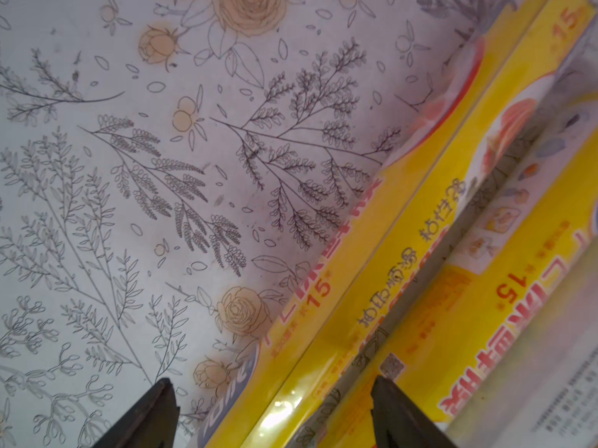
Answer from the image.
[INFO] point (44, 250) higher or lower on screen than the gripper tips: Higher.
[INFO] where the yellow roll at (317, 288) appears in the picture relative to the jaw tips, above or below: Above.
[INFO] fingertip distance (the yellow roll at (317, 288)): 40 mm.
